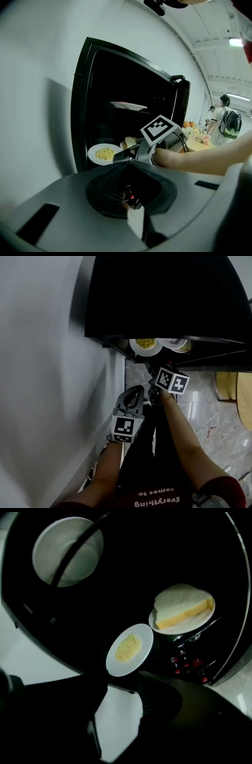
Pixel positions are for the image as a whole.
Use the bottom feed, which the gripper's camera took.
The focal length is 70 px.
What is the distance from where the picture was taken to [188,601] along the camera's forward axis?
9.2 cm

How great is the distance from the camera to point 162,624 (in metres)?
0.121

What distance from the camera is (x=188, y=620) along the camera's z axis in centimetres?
9.6

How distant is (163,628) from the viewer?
0.404 ft

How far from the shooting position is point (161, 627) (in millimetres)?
124

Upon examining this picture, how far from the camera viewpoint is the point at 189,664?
0.337m

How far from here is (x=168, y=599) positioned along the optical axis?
0.130 meters

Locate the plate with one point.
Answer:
(121, 667)
